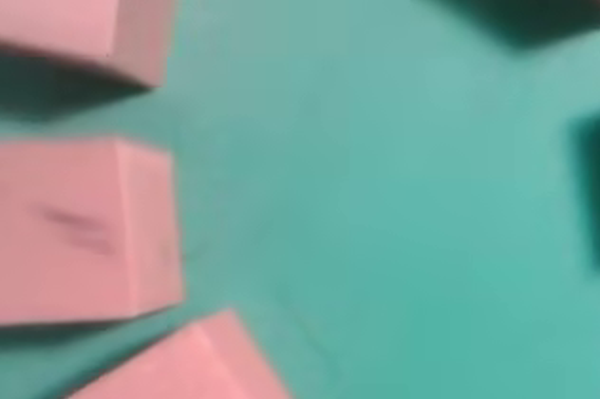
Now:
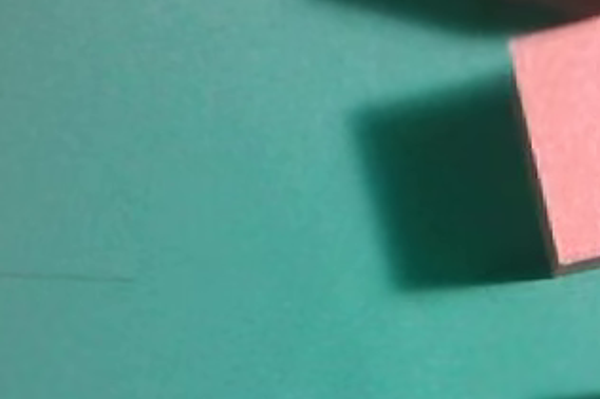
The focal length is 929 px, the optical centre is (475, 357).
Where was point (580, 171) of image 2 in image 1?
out of view
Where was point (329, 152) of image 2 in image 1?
out of view
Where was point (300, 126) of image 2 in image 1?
out of view
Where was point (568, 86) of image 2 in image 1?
out of view
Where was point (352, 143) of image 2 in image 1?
out of view
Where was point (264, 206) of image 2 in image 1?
out of view
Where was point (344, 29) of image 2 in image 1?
out of view
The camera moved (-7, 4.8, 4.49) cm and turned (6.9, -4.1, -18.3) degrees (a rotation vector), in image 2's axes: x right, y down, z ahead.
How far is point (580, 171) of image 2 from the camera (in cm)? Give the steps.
Same point in image 1: out of view, so can't triangulate
Depth by eye ~ 12.3 cm
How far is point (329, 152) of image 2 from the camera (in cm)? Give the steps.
Same point in image 1: out of view, so can't triangulate
Depth by eye ~ 15.3 cm
